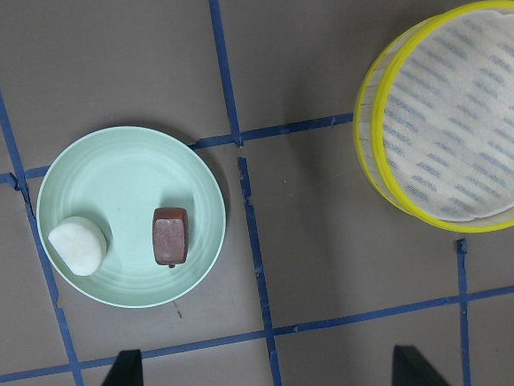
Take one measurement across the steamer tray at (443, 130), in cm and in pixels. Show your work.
True size ≈ 19.1 cm
Opposite edges: (433, 17), (433, 224)
Size in the image = 224 - 17 = 207 px
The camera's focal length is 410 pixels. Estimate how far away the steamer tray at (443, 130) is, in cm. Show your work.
Distance = focal length * true size / size in the image = 410 * 19.1 / 207 = 37.8 cm
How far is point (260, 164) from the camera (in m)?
0.45
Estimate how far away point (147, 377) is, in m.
0.50
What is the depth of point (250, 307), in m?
0.49
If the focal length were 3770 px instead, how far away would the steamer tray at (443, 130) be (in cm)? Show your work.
Distance = focal length * true size / size in the image = 3770 * 19.1 / 207 = 347.9 cm
